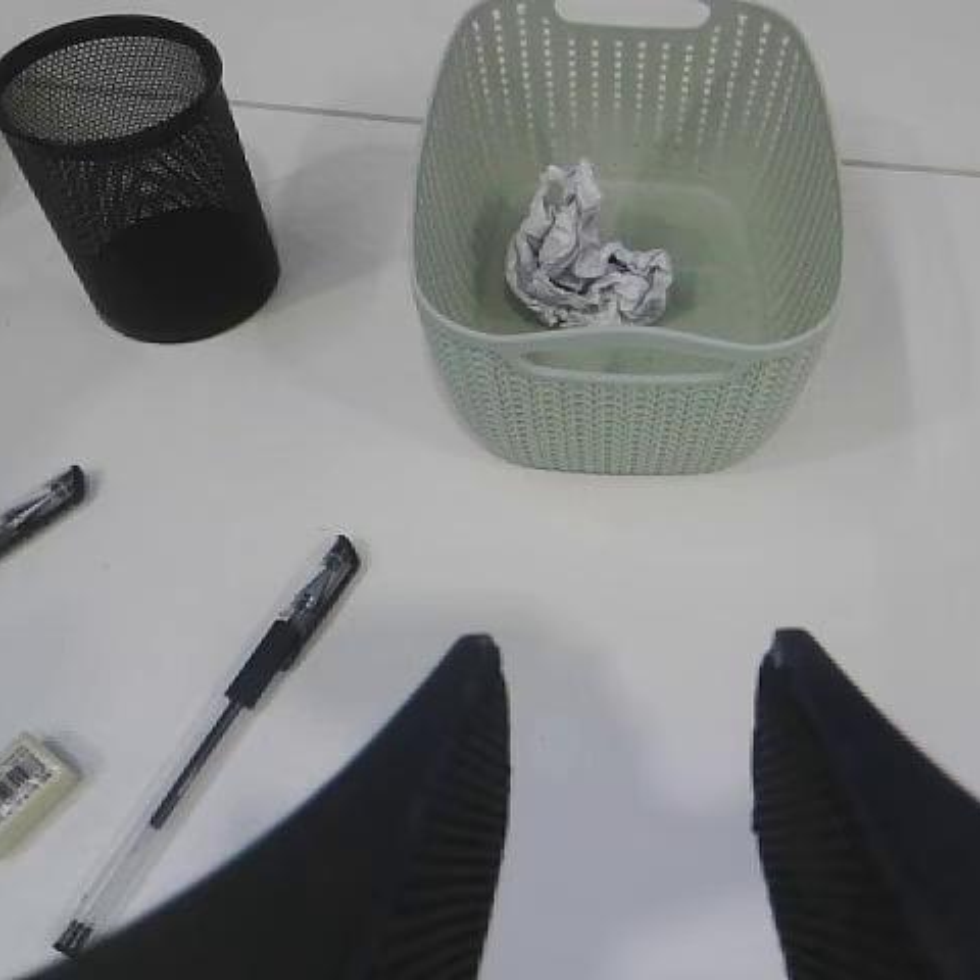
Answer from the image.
Input: Could you work out the full three-part move from my fingertips to the basket located at [703, 127]? A rough figure will do. Write numbers in words.
Output: Right four centimetres, up one centimetre, forward forty centimetres.
Input: How far is the pen holder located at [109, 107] from the tool's pointing line, up or down, in the wrist camera image? A rough figure will do. Write numbers in words.
Output: Up three centimetres.
Input: Quick one: depth of the pen holder? A rough figure will do. Write numbers in words.
Output: Forty-two centimetres.
Input: Based on this wrist cam shot, is the pen holder left of where the TCP is now?
Output: Yes.
